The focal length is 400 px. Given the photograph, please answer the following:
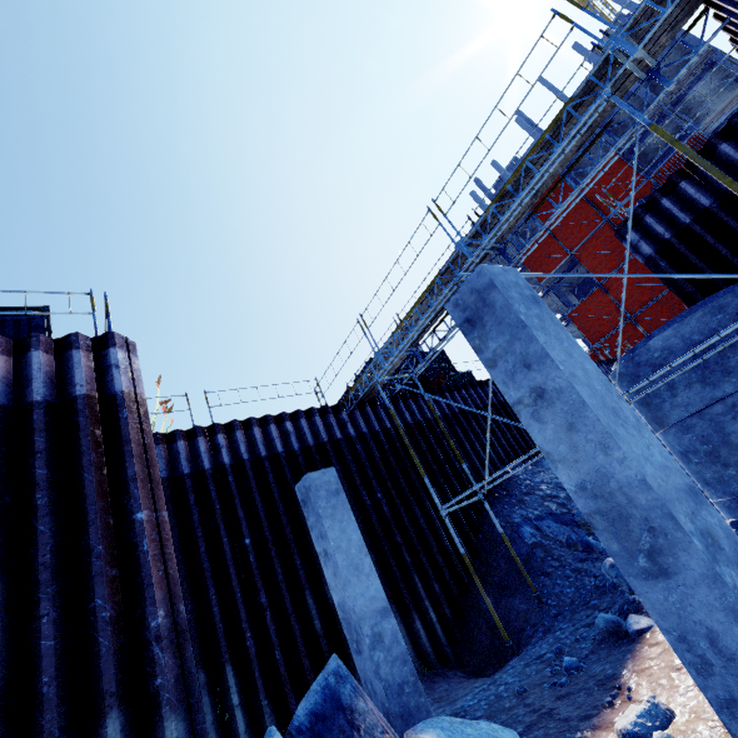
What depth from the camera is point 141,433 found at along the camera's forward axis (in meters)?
6.21

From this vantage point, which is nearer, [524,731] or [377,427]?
[524,731]

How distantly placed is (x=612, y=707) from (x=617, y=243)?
37859 millimetres

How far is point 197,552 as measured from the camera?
9.07 m

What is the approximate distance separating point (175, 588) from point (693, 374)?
9224mm

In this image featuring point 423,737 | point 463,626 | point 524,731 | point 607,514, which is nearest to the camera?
point 607,514

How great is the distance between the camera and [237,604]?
28.9ft

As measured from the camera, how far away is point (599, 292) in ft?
118

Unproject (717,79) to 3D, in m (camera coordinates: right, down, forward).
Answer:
(27.70, -23.10, 31.43)

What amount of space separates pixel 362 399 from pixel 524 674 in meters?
8.53

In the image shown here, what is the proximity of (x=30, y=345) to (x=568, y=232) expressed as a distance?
41.6 m

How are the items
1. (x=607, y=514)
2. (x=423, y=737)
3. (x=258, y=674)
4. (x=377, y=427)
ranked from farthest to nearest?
(x=377, y=427) → (x=258, y=674) → (x=423, y=737) → (x=607, y=514)

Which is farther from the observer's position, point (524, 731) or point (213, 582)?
point (213, 582)

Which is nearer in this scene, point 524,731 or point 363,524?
point 524,731

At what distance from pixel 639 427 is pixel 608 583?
7.37 metres

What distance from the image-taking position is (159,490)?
235 inches

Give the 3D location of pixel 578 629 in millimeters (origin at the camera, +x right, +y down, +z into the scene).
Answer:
(4021, 4992, 7886)

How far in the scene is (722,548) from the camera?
2828 mm

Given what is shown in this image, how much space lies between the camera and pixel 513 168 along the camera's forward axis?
4796 centimetres

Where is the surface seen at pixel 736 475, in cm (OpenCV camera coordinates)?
(648, 187, 720)

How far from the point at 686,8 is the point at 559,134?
2.29 meters

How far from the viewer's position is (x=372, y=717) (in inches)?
155

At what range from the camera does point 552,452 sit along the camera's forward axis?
11.4 feet
